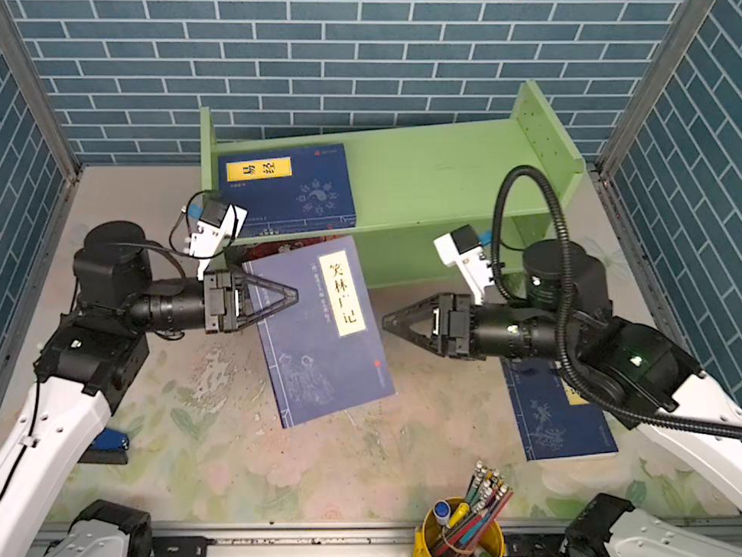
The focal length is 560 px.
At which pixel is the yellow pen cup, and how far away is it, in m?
(458, 545), 0.690 m
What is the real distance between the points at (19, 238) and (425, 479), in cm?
85.4
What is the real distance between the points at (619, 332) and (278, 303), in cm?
34.4
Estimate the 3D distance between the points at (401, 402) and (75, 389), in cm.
55.4
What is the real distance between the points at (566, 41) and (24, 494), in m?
1.07
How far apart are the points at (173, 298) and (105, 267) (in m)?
0.09
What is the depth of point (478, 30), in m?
1.03
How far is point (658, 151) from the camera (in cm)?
111.3
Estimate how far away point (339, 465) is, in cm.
84.6
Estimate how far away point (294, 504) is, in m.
0.81
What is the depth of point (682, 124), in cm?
103.7
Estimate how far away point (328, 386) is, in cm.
62.9
